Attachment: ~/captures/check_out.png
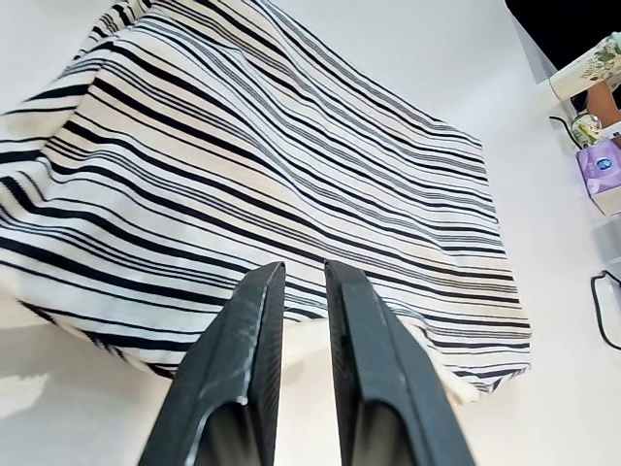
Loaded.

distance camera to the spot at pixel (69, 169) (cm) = 12
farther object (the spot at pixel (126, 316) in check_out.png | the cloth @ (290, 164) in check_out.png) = cloth @ (290, 164) in check_out.png
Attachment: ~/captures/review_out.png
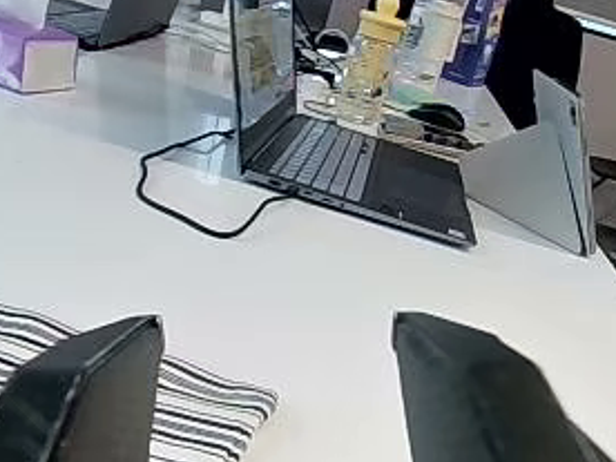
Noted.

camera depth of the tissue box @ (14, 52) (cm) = 73
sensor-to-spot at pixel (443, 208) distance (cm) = 71
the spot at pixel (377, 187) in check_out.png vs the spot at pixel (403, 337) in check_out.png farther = spot at pixel (377, 187) in check_out.png
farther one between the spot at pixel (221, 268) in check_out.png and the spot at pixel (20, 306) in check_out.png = spot at pixel (221, 268) in check_out.png
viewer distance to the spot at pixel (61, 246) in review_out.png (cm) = 45
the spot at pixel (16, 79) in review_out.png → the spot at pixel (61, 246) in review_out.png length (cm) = 36
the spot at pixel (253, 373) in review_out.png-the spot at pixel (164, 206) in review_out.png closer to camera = spot at pixel (253, 373) in review_out.png
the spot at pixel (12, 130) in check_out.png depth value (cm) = 11
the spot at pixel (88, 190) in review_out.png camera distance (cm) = 55
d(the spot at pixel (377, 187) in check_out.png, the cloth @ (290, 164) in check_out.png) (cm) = 8
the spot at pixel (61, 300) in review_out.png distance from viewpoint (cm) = 39
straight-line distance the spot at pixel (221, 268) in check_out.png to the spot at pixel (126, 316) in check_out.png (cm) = 4
